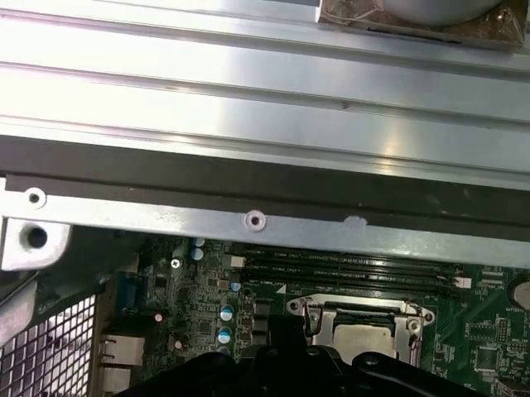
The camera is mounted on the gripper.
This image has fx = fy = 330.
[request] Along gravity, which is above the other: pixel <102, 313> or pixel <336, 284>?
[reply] Pixel <102, 313>.
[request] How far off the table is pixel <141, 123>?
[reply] 0 millimeters.
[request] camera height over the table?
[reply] 251 millimeters.
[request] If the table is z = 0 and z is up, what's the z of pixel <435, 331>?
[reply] 30 millimeters.
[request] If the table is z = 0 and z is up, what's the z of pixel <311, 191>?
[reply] 177 millimeters.
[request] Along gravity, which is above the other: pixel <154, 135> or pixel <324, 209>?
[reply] Pixel <324, 209>.
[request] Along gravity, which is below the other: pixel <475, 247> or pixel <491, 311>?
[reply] Pixel <491, 311>.
